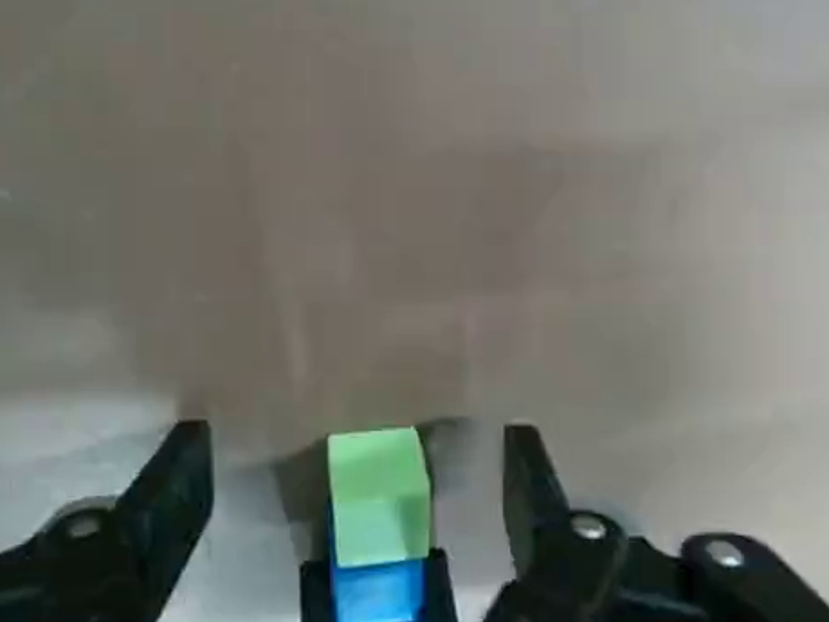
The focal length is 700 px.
side shift to align with the green cube (mm)	right by 4
